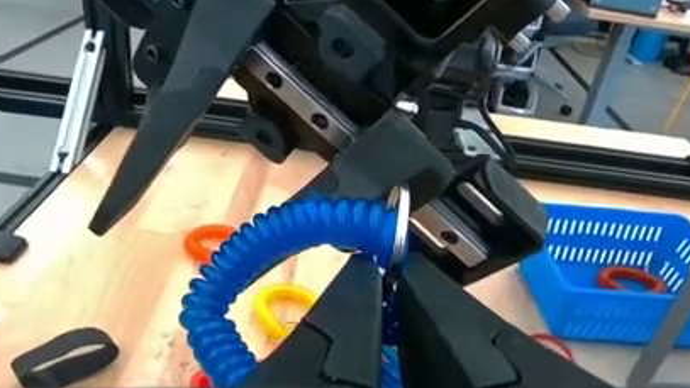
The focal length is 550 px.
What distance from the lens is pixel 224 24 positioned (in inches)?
5.88

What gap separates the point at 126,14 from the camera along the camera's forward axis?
189 mm

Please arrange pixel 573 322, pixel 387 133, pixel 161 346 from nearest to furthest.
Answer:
1. pixel 387 133
2. pixel 161 346
3. pixel 573 322

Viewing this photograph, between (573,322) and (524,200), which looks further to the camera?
(573,322)

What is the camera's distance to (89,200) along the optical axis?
1.587 ft

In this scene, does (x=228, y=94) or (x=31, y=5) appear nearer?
(x=228, y=94)

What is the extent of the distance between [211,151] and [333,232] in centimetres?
50.6

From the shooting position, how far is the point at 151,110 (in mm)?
137

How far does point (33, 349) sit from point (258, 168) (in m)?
0.29

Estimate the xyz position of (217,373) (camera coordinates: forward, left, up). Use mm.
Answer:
(109, 25, -36)

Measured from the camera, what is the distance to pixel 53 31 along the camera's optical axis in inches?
119.12

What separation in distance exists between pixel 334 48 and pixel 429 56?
1.22 inches

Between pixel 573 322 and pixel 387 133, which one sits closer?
pixel 387 133

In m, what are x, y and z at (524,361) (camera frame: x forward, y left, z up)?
(0.064, -0.021, -0.019)

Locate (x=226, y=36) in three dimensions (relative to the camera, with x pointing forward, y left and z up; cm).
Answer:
(15.0, 3.3, 4.4)

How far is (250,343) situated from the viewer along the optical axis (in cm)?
37.0

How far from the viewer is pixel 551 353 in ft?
0.22

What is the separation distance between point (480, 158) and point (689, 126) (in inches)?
132.84

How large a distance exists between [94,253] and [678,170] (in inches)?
25.32

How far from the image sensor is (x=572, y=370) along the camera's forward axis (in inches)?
2.46

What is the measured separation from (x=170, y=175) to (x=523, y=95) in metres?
1.97

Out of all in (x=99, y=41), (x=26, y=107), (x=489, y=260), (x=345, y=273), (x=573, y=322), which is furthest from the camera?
(x=26, y=107)

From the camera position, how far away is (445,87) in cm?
58.2
